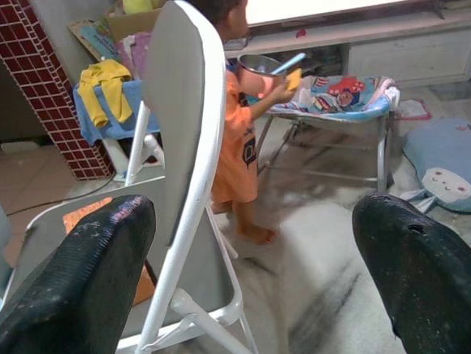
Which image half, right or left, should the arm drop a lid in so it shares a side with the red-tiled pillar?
left
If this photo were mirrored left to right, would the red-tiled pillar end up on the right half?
yes
